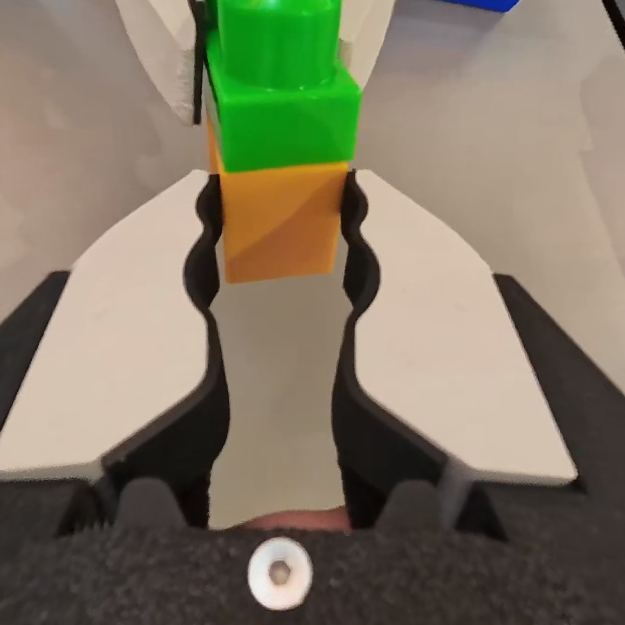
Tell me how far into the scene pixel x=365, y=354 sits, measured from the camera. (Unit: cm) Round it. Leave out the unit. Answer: 8
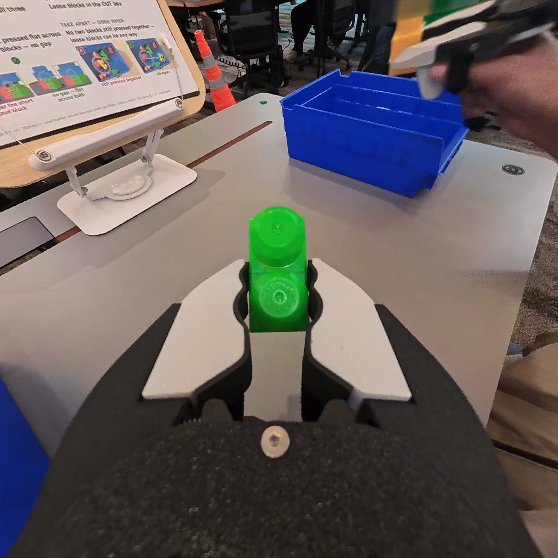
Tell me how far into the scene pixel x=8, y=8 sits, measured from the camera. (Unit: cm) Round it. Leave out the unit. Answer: 25
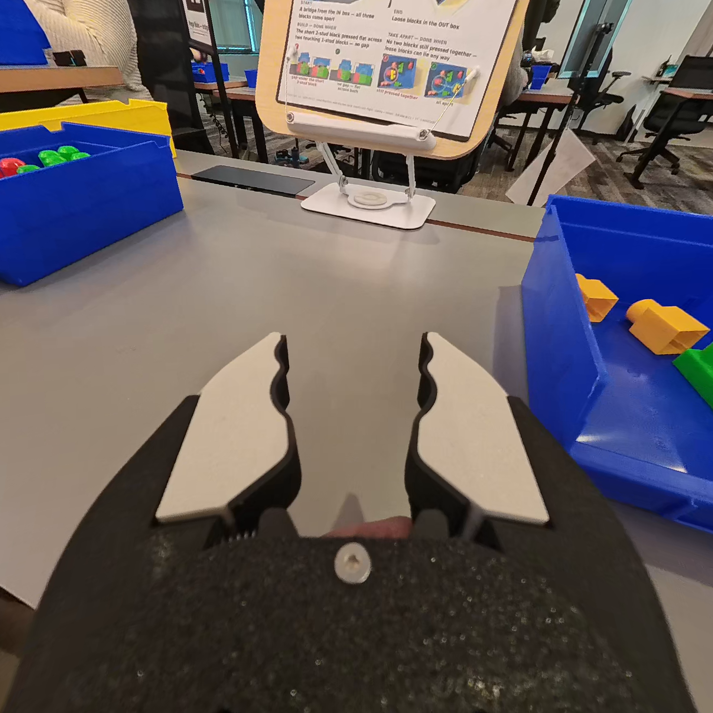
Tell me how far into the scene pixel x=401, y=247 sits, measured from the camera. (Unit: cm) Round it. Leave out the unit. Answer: 45
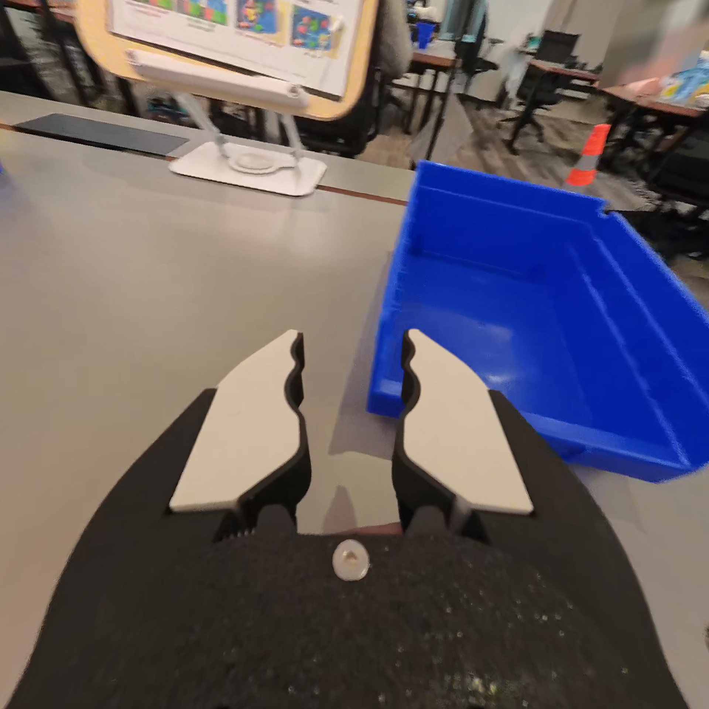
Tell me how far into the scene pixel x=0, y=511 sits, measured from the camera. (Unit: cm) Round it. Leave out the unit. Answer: 17
